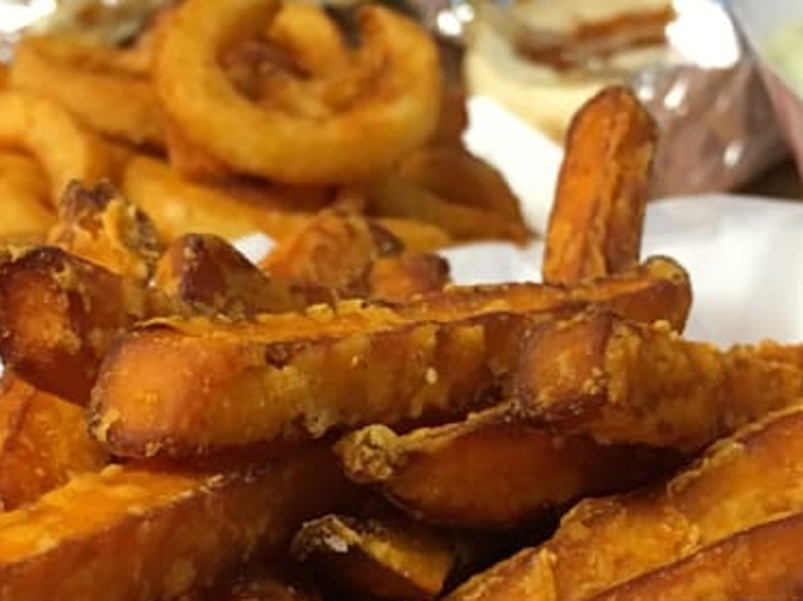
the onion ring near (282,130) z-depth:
0.507 metres
